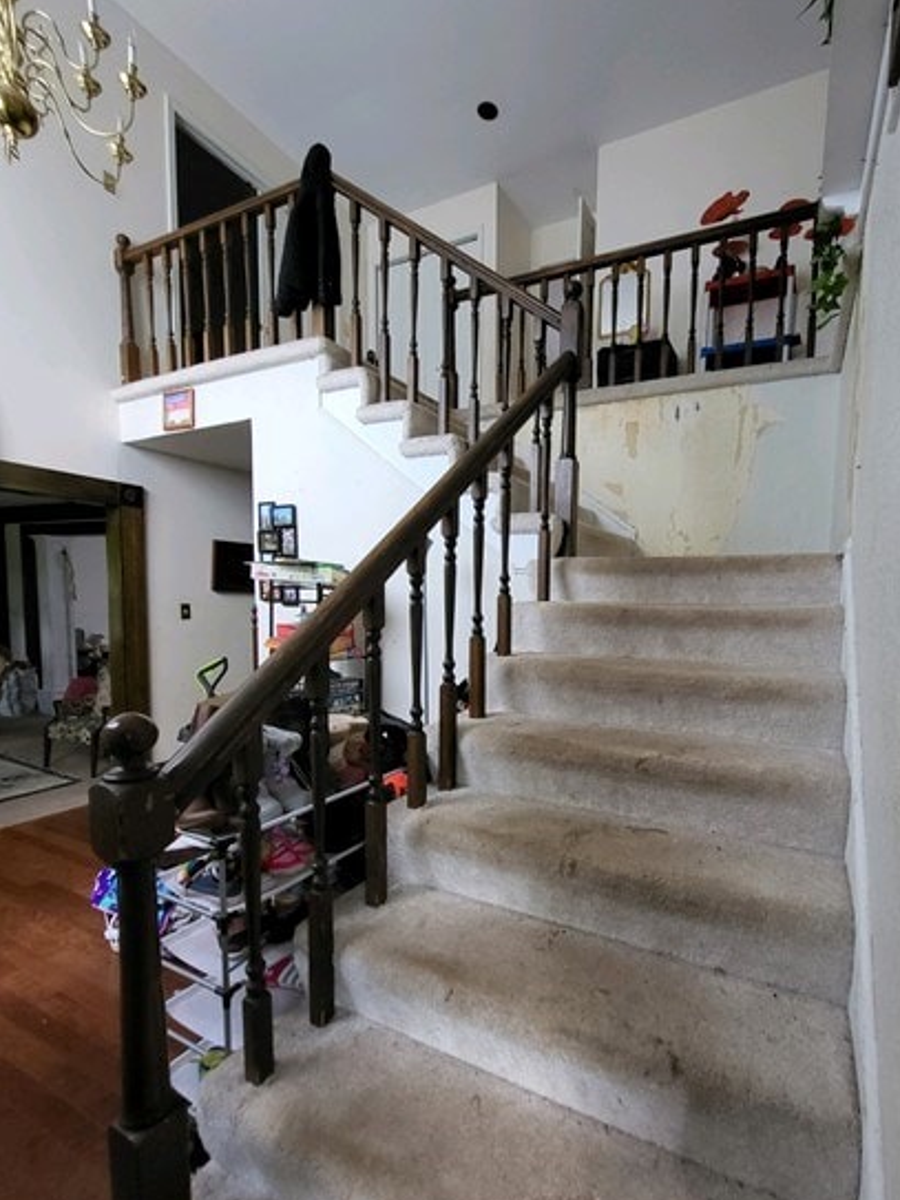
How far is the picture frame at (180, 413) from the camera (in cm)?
345.0
